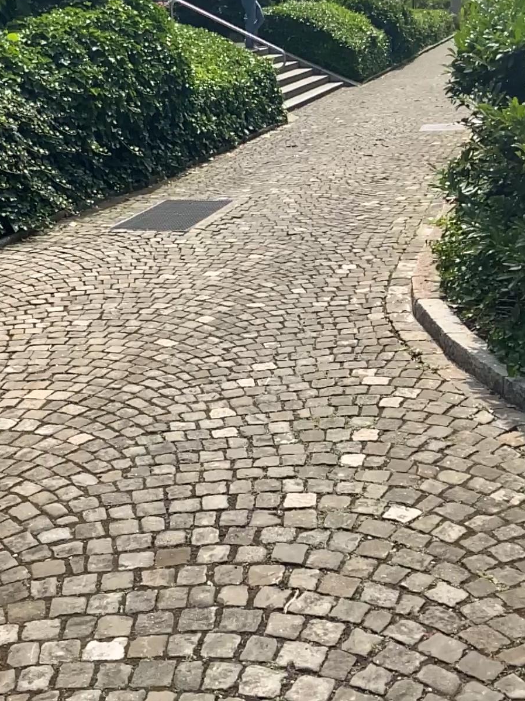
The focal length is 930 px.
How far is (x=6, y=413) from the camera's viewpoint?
3764 mm

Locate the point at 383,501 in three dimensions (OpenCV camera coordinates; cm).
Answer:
(38, 47, 292)

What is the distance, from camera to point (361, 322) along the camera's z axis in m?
4.65

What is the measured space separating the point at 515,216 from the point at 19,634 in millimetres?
2706

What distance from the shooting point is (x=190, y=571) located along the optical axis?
8.48ft

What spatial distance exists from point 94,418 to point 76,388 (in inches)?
14.8

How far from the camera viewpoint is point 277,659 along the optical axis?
2195mm

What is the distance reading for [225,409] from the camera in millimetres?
3690

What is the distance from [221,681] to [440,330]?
258cm

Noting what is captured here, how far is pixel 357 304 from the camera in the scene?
193 inches

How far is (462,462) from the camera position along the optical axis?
3.15 meters

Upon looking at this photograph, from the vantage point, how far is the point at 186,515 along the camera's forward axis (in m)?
2.90

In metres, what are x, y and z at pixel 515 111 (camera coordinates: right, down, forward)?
(1.00, -0.94, 3.69)

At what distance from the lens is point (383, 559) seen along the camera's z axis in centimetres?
260

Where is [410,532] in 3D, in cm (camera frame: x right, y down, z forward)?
(43, 53, 273)
